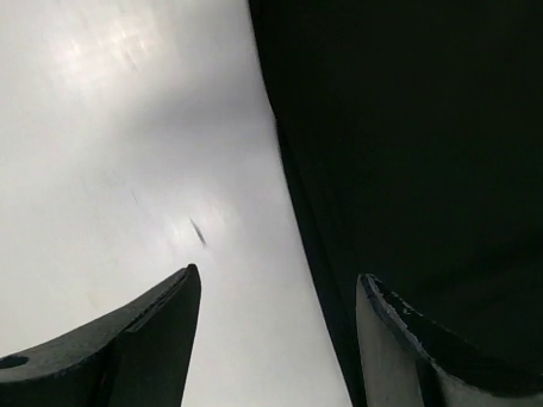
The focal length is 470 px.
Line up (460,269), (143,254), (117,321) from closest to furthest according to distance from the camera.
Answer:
(117,321)
(143,254)
(460,269)

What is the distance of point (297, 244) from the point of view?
0.263 meters

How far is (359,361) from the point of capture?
0.962ft

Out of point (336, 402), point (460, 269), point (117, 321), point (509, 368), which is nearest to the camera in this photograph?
point (509, 368)

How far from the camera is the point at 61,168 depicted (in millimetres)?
233

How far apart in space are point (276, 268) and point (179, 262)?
0.054 metres

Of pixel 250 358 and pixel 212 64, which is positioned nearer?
pixel 212 64

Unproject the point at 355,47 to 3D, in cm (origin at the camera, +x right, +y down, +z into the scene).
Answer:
(4.1, -7.7, 23.1)

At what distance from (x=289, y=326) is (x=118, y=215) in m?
0.119

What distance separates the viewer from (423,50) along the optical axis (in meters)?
0.235

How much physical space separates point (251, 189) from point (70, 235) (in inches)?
3.77

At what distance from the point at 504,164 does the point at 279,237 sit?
135 millimetres

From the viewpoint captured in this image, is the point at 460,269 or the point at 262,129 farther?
the point at 460,269

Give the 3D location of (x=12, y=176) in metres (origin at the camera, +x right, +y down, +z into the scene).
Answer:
(-0.125, -0.013, 0.231)

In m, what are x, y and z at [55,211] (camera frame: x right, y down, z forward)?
(-0.108, 0.004, 0.239)

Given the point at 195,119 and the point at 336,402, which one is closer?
the point at 195,119

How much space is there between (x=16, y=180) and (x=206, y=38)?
4.51 inches

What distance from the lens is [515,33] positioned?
0.238 metres

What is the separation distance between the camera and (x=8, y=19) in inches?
8.25

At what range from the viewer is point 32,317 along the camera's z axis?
25.6cm

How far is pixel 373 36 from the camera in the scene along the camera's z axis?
23.0 cm

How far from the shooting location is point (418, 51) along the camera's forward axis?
0.235 m

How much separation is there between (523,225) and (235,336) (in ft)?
0.614
